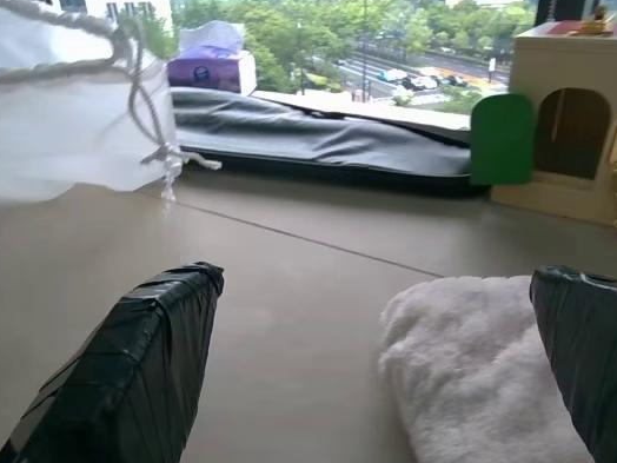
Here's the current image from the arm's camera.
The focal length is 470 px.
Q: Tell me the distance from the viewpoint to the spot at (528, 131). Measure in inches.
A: 11.7 in.
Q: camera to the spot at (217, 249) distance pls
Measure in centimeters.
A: 29.7 cm.
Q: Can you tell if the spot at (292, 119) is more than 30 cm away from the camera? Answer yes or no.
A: Yes.
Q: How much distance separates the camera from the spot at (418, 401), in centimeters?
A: 14.2 cm.
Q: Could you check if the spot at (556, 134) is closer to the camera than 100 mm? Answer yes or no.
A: No.
